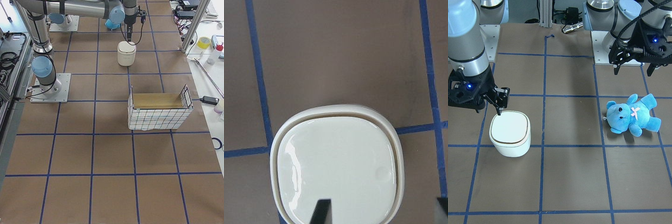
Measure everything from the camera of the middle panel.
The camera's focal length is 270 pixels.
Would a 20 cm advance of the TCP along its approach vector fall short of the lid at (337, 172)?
No.
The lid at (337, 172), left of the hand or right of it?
left
